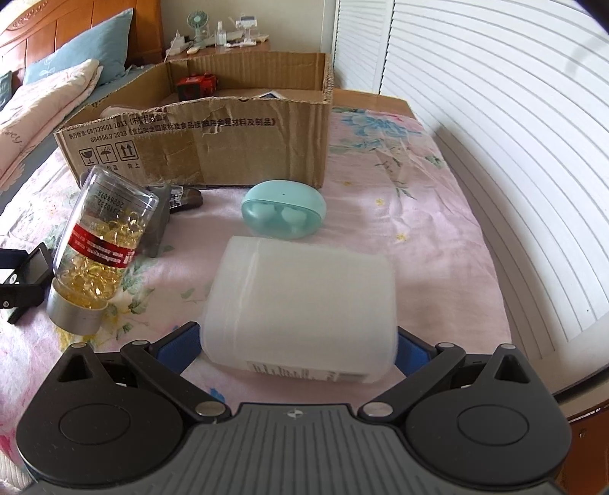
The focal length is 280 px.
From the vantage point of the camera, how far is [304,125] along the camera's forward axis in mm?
175

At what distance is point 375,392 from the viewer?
131 mm

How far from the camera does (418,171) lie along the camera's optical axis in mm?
243

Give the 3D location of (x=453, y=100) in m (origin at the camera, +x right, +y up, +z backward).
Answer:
(0.274, 0.278, -0.376)

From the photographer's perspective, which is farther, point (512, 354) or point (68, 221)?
point (68, 221)

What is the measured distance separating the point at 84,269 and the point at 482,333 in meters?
0.234

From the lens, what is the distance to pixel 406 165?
0.250 m

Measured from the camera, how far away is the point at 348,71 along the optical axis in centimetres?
98.8

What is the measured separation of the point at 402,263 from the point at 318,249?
77 millimetres

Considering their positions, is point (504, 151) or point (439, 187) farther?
point (504, 151)

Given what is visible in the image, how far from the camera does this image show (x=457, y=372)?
73 mm

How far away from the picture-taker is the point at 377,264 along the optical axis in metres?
0.130

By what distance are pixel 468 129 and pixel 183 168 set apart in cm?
42.3

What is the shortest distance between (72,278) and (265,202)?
13.2cm

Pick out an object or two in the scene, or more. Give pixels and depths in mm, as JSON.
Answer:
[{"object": "mint earbud case", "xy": [284, 209], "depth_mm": 186}]

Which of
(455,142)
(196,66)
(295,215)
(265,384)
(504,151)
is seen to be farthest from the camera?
(455,142)

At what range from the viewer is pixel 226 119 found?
0.571 ft

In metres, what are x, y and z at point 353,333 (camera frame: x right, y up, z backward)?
(0.024, -0.029, -0.111)
